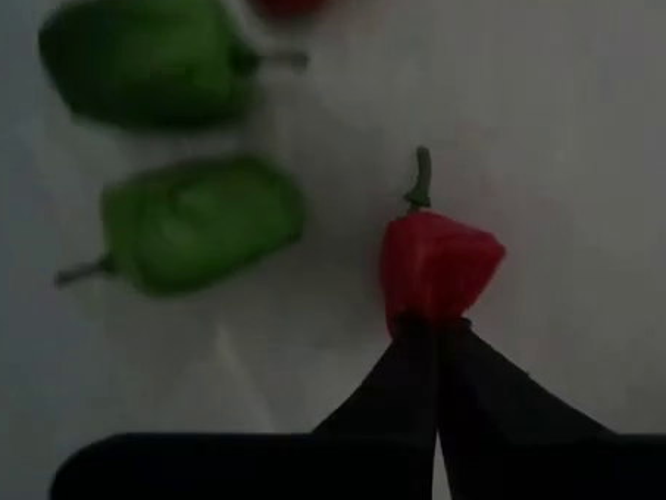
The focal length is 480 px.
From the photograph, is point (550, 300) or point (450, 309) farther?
point (550, 300)

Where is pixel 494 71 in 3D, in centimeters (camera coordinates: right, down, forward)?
(4.1, -4.5, 11.6)

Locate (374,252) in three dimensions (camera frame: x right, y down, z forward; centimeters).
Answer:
(1.1, 0.1, 12.6)

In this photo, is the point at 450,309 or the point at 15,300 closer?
the point at 450,309

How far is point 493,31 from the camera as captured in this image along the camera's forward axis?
0.114 m

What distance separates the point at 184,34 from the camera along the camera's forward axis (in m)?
0.091

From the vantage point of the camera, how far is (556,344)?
13.3 cm

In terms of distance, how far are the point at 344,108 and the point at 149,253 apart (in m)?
0.056

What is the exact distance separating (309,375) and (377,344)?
0.020 metres

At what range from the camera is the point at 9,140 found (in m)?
0.118

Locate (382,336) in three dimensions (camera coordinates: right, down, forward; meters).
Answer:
(0.014, 0.024, 0.131)

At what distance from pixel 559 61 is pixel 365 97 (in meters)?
0.051

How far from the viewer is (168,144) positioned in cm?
11.9

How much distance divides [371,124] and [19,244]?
0.090m

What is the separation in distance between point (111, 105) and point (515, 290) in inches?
4.15

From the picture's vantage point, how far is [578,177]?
12.2 cm

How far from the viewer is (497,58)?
115mm

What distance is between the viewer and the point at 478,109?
0.118 metres

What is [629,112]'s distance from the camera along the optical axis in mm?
119

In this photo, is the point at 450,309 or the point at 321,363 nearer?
the point at 450,309

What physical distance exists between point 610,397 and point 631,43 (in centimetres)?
10.2
